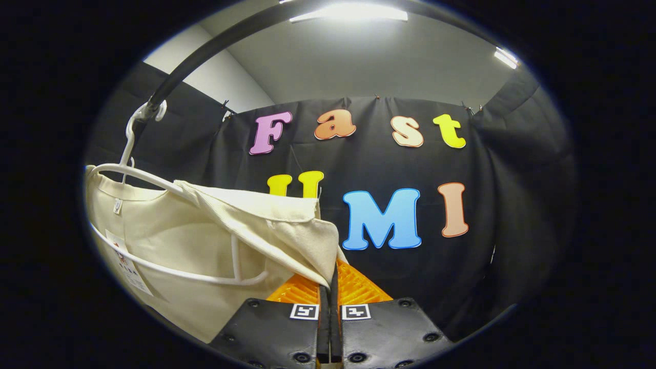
estimated 3D distance, point (x=327, y=93) to point (x=252, y=138) (cm): 206.5
lens-to-point (x=270, y=138) distance (cm): 102.3
Euclidean point (x=257, y=231)–point (x=268, y=163) (cm): 93.5
